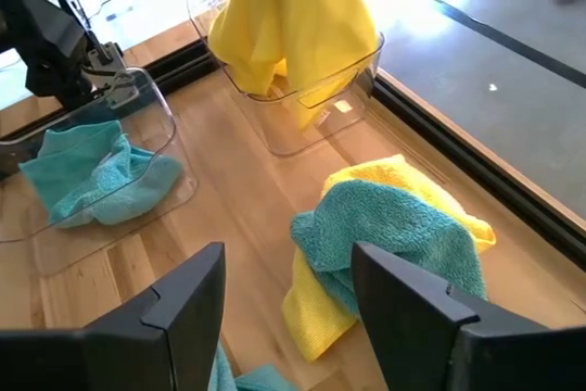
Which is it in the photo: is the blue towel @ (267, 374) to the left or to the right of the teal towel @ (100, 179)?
right
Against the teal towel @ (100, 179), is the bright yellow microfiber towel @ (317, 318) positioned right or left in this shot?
right
